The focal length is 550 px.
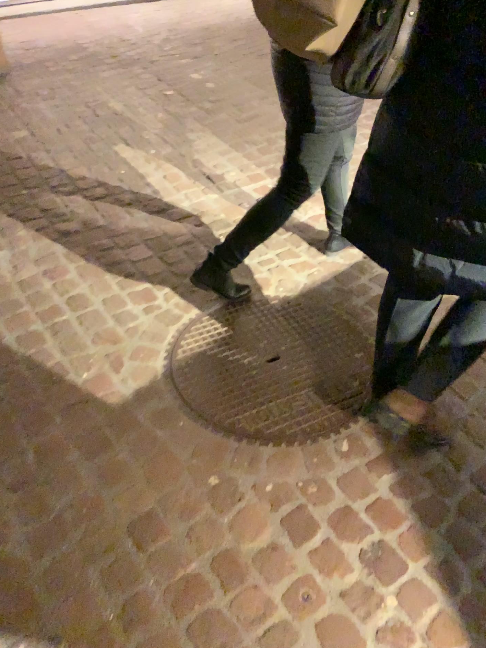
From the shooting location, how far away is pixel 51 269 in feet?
7.27

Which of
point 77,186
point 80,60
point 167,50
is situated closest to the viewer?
point 77,186

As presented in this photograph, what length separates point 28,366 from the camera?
1.79m

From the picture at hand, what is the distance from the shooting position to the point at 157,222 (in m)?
2.53

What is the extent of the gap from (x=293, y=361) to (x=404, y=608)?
0.83 meters

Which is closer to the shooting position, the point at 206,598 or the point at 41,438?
the point at 206,598

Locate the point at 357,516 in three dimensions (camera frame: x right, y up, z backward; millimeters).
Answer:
(294, -492, -1412)

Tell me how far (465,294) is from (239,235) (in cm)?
89

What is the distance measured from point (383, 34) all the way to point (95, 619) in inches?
50.6

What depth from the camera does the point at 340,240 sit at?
226cm

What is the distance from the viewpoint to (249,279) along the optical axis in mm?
2215

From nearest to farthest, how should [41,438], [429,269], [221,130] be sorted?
[429,269] < [41,438] < [221,130]

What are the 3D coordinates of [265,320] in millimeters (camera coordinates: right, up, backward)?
(82, 13, -2023)

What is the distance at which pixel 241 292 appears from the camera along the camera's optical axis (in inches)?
84.4

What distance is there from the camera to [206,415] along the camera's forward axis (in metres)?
1.67

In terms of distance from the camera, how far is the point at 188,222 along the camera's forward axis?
2555 millimetres

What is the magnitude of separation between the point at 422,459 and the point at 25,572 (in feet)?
3.50

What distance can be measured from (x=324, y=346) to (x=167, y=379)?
556mm

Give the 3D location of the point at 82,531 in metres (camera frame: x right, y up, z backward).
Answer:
(-0.40, -0.51, -1.37)

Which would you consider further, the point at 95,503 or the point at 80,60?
the point at 80,60

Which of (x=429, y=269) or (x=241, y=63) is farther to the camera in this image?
(x=241, y=63)

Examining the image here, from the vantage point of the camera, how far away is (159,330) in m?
1.96

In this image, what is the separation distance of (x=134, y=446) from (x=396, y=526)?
2.42 ft
